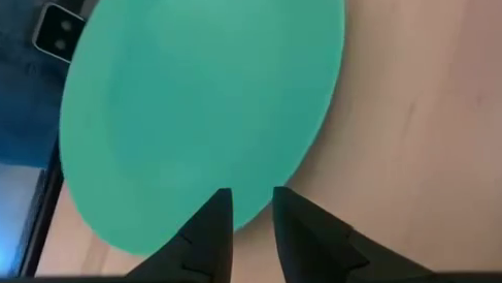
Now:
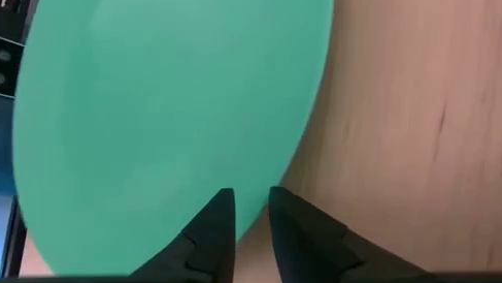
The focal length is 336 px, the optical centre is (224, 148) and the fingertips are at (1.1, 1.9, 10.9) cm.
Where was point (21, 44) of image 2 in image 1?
[81, 19]
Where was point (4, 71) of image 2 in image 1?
[65, 39]
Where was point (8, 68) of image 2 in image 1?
[69, 37]
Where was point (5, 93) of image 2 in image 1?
[64, 57]
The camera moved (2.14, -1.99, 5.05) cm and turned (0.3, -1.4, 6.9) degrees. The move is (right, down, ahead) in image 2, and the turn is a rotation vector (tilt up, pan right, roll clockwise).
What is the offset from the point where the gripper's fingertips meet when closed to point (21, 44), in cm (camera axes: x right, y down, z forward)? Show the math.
Same point in image 1: (81, 19)
Lens distortion: small
Without the rotation = (81, 19) rotated by (-0.3, 1.4, -6.9) degrees = (77, 40)
Parallax in x = 77 - 21 = 56 px
Pixels from centre = 77 - 224 = -147 px
Depth = (focal length · move right - pixels from centre · move ahead) / parallax = (336 · 2.14 - (-147) · 5.05) / 56 = (719.04 - (-742.35)) / 56 = 1461.39 / 56 = 26.1 cm
Right of the camera ≈ -16.0 cm
Down from the camera ≈ -8.1 cm
Offset = (right, down, depth) - fingertips = (-16.0, -8.1, 26.1) - (1.1, 1.9, 10.9) = (-17.1, -10.0, 15.2) cm
Would closing now pinch that exact spot? no
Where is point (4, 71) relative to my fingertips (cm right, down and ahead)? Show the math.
Same point in image 1: (65, 39)
Lens distortion: small
Without the rotation = (65, 39) rotated by (-0.3, 1.4, -6.9) degrees = (64, 61)
Parallax in x = 64 - 4 = 60 px
Pixels from centre = 64 - 224 = -160 px
Depth = (focal length · move right - pixels from centre · move ahead) / parallax = (336 · 2.14 - (-160) · 5.05) / 60 = (719.04 - (-808)) / 60 = 1527.04 / 60 = 25.5 cm
Right of the camera ≈ -16.9 cm
Down from the camera ≈ -5.9 cm
Offset = (right, down, depth) - fingertips = (-16.9, -5.9, 25.5) - (1.1, 1.9, 10.9) = (-18.0, -7.8, 14.6) cm
Would closing now pinch that exact spot? no
